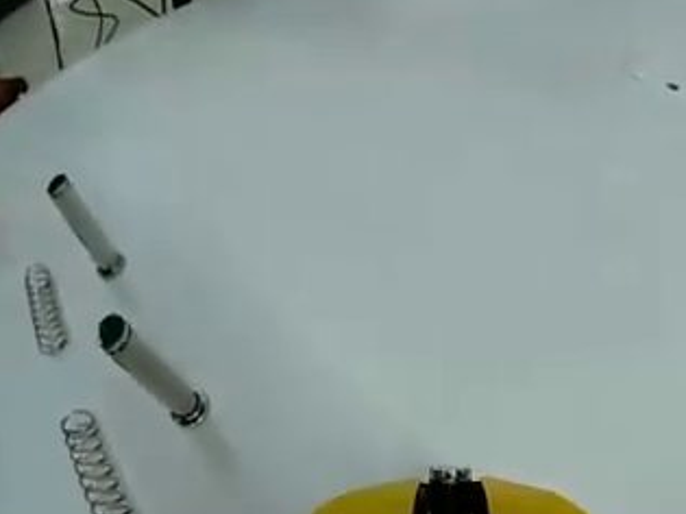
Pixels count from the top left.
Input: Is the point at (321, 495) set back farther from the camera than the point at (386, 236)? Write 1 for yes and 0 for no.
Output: 0
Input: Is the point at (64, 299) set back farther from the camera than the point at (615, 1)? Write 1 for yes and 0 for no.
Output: 0
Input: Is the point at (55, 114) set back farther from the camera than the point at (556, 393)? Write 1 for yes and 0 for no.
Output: 1
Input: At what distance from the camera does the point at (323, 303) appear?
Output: The point at (323, 303) appears at a camera distance of 18.8 centimeters.
